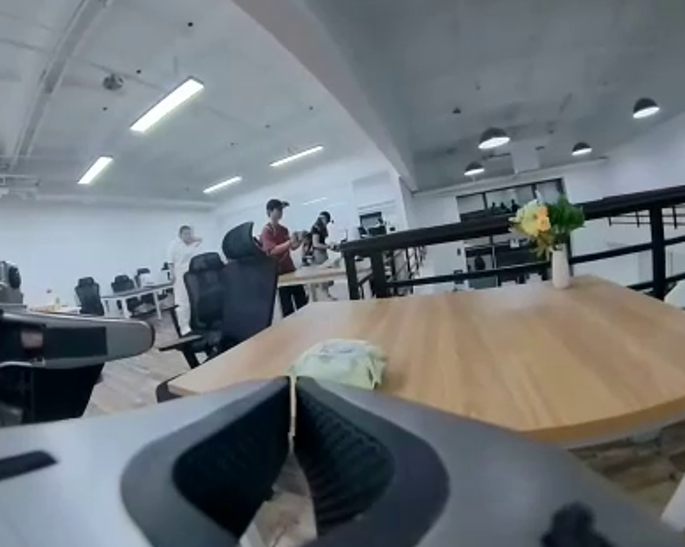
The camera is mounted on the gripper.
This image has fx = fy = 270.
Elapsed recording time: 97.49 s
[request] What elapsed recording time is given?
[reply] 97.49 s
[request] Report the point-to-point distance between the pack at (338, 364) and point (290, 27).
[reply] Approx. 5.3 feet.
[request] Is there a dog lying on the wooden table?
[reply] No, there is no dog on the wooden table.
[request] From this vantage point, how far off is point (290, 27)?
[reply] Approx. 3.5 feet.
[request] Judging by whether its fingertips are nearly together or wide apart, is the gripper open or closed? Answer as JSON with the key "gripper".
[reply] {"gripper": "closed"}
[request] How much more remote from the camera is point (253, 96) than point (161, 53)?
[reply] Approx. 4.8 feet.
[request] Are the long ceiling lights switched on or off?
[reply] Switched on
